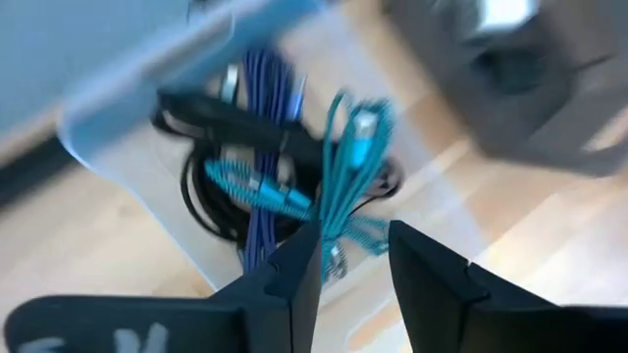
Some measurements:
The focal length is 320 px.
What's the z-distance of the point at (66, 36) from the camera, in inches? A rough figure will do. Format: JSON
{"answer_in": 8}
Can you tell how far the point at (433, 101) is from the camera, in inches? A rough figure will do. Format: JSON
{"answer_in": 10}
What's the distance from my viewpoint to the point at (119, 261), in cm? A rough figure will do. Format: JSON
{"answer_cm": 21}
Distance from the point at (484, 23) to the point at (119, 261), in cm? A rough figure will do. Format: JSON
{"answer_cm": 31}
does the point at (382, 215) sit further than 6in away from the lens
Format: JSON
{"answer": true}
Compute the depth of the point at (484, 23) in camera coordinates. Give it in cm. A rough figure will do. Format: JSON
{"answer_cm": 23}
